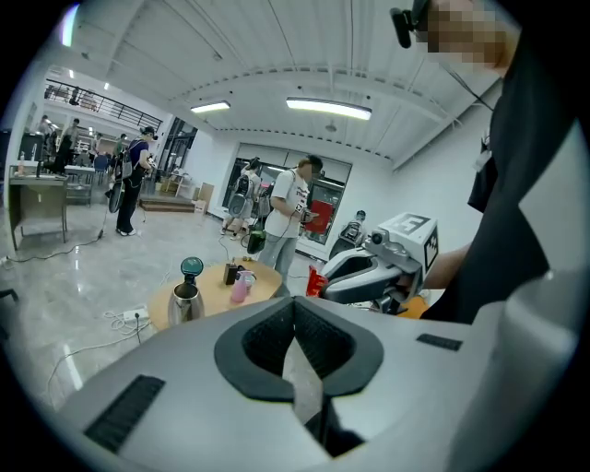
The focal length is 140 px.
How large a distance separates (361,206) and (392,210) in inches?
27.94

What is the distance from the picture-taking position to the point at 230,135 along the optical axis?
146.88 inches

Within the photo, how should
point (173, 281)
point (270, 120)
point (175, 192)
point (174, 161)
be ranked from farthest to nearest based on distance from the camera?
point (174, 161)
point (175, 192)
point (270, 120)
point (173, 281)

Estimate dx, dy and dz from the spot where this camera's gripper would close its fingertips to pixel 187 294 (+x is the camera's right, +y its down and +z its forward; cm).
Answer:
(-40.9, 18.0, 31.5)

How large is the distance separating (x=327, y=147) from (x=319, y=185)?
0.987 metres

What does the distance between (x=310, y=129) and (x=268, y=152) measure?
145.6cm

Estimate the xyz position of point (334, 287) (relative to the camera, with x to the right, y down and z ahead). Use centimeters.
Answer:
(4.3, 5.8, 14.1)

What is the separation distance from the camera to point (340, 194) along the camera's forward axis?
10.931ft

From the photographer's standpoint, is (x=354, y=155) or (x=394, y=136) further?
(x=354, y=155)

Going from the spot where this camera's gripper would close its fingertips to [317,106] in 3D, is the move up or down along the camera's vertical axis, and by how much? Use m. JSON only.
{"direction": "up", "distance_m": 1.797}

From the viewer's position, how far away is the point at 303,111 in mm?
2129

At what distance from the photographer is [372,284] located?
0.140 m

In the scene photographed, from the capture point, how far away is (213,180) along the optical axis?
3991 millimetres

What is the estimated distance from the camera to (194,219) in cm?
317.5

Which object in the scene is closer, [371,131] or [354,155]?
[371,131]

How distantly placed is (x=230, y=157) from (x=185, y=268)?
4443 mm

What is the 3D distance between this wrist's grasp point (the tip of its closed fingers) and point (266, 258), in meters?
1.328

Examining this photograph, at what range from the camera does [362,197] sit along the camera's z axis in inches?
120.28

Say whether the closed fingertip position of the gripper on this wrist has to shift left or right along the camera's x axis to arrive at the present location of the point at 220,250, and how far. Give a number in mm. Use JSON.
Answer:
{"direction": "left", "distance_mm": 1265}

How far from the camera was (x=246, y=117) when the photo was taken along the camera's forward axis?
2.796 m

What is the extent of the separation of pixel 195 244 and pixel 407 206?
3692 mm

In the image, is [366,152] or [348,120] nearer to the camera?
[348,120]

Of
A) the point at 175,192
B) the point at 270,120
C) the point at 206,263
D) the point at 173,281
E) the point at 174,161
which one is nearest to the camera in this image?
the point at 173,281

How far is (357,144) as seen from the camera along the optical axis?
269.5 cm

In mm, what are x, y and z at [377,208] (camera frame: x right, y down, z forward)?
(1975, -573, 2977)

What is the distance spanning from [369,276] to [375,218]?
11.272 feet

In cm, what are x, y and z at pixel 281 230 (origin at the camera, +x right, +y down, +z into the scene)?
(-11.7, -2.0, 132.4)
